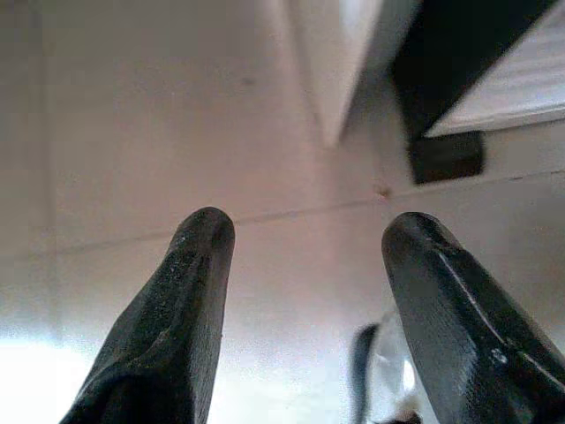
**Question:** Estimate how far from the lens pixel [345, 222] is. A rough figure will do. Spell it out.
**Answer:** fifty-six centimetres

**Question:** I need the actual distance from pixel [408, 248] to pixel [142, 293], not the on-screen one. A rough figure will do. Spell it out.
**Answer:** six centimetres

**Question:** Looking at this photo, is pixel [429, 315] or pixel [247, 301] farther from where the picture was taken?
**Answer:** pixel [247, 301]

